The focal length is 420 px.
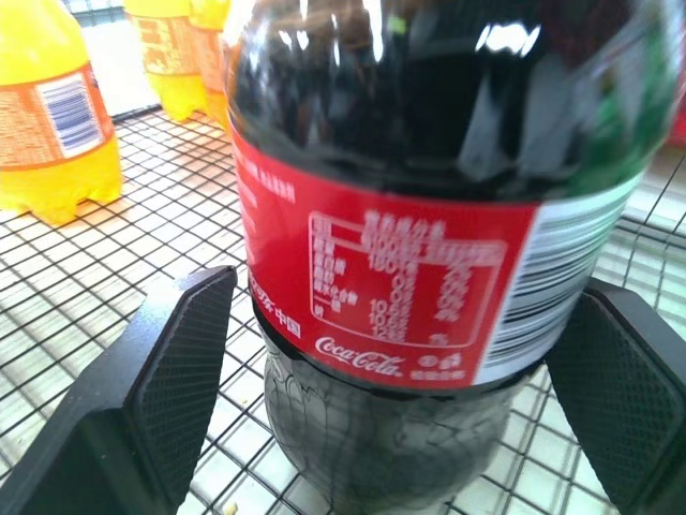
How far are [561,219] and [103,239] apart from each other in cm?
21.5

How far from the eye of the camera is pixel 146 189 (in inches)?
9.75

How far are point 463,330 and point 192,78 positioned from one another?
26.6 centimetres

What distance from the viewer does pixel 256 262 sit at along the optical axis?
68mm

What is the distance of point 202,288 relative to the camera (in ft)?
0.258

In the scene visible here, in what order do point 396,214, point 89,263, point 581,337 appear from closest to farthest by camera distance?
point 396,214 → point 581,337 → point 89,263

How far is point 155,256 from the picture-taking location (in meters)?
0.203

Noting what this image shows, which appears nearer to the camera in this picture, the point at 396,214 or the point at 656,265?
the point at 396,214

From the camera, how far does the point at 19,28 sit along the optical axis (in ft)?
0.573

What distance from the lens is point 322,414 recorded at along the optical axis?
0.264 feet

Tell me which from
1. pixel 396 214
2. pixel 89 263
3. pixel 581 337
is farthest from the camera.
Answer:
pixel 89 263

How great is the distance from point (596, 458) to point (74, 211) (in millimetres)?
238

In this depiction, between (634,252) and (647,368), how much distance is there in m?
0.178

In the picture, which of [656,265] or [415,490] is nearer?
[415,490]

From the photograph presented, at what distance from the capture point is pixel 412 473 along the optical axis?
83 millimetres

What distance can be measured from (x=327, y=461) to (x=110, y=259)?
0.526 ft

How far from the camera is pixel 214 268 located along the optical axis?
3.47 inches

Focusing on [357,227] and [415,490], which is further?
[415,490]

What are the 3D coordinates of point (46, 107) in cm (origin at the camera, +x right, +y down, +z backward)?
(-13.0, -6.6, -18.4)

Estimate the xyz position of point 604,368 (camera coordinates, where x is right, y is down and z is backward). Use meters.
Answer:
(0.044, 0.019, -0.069)

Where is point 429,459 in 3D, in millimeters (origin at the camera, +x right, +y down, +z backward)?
(18, 39, -80)

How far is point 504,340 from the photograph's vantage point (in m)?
0.064
